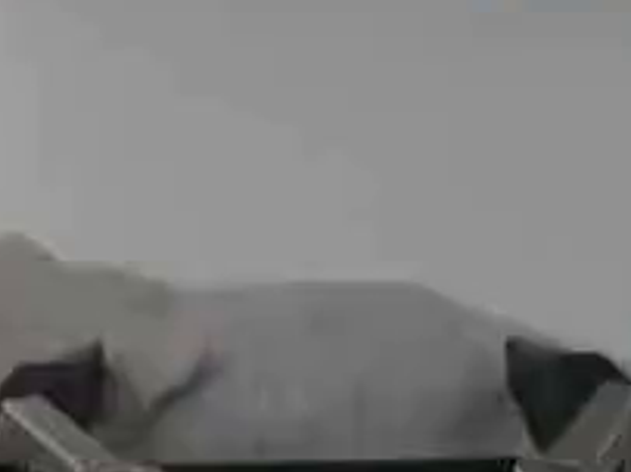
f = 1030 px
### Work out how far the point at x=271, y=100 is from the point at x=592, y=333. Give it in cm.
15.2

### How far into the scene is the point at x=219, y=386, counting from the camera, in cm?
25.7

### Which would the camera see as farther away: the point at x=592, y=333 or the point at x=271, y=100?
point at x=271, y=100

### How far from the camera would you say the point at x=184, y=386 is, in cm?
25.2

### Tell me how far into the scene the point at x=498, y=190 sits, measured from the camera. Give it in cm.
34.2

### Report the depth value at the point at x=529, y=222. Give it in cm.
32.8

### Tell me the distance from the camera to the point at x=607, y=327. Give it in cm.
29.2

### how far is the point at x=184, y=386 from the point at x=498, y=190 in real life
Give it in cm.
13.8

